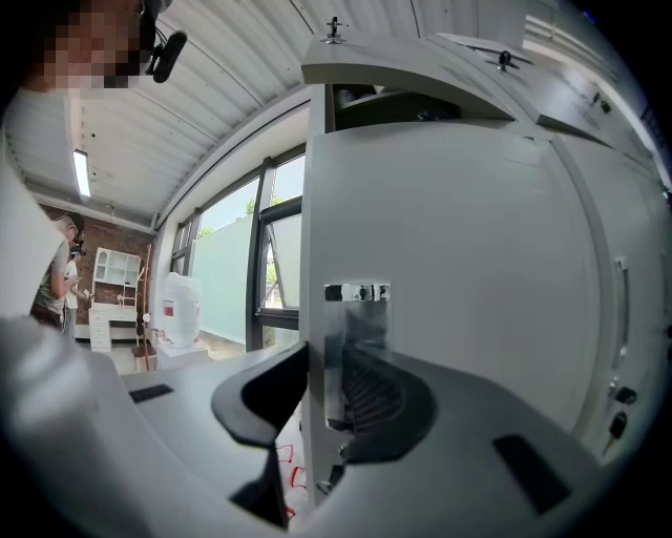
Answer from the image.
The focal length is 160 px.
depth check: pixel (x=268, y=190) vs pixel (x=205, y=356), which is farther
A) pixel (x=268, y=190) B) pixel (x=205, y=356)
A
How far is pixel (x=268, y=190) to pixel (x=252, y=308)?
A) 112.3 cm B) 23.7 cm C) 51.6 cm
A
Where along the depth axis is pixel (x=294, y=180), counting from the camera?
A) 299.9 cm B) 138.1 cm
B
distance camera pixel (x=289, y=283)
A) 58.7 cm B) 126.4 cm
B
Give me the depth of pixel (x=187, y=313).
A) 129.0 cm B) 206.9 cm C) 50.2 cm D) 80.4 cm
D
